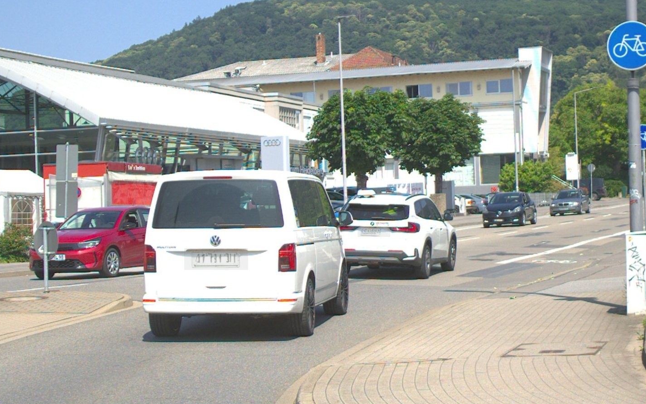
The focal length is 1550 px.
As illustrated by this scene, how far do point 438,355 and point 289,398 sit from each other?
3020 mm

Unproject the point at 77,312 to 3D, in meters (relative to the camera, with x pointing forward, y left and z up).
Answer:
(21.64, 3.43, -1.53)

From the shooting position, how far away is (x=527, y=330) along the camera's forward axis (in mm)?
17941

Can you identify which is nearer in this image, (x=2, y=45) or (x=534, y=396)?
(x=534, y=396)

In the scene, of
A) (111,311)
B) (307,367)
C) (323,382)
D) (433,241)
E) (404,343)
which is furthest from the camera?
(433,241)

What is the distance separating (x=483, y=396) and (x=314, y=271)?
5975 millimetres

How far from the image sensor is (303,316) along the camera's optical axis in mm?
17165

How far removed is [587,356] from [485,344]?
218cm

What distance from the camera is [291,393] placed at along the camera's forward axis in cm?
1353

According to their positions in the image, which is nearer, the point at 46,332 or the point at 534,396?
the point at 534,396

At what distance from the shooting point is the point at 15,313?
21.8m

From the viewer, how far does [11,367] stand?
16012 millimetres

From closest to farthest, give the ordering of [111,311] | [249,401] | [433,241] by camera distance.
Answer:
[249,401], [111,311], [433,241]

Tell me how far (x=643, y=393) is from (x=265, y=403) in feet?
10.0

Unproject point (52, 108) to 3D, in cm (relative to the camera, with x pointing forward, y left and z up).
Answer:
(6581, 1149, 396)

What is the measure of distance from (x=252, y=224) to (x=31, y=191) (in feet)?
125

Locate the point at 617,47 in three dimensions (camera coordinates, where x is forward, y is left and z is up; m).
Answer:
(19.02, -3.60, 1.88)

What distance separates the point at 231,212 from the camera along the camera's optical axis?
56.6 feet

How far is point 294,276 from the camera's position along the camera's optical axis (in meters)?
17.2

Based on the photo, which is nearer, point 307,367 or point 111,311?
point 307,367

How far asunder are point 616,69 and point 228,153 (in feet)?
177

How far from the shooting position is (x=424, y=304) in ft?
76.3

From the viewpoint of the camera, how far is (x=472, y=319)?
2018 cm
